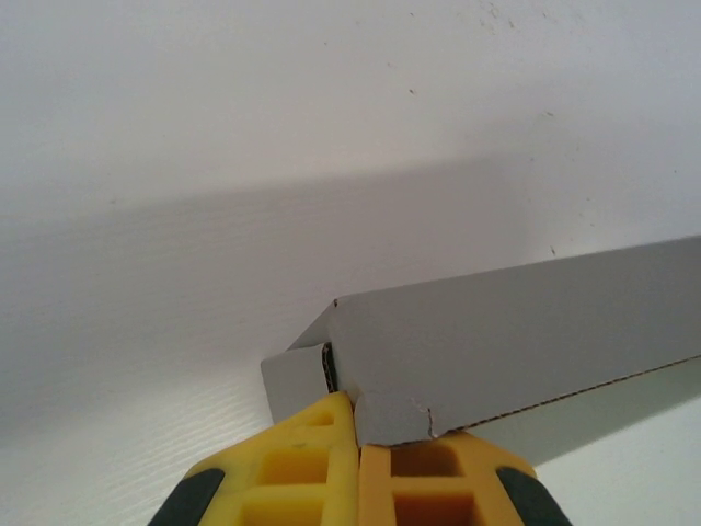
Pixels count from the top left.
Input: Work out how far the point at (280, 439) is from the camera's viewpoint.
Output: Its depth is about 70mm.
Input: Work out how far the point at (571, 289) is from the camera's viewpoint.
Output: Its depth is about 111mm.
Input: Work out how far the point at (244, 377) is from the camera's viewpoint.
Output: Its depth is about 181mm.
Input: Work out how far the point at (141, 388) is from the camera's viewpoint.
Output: Its depth is about 168mm.
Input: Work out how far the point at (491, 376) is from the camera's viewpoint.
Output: Its depth is about 84mm.
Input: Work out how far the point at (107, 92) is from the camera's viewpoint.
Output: Its depth is about 189mm.
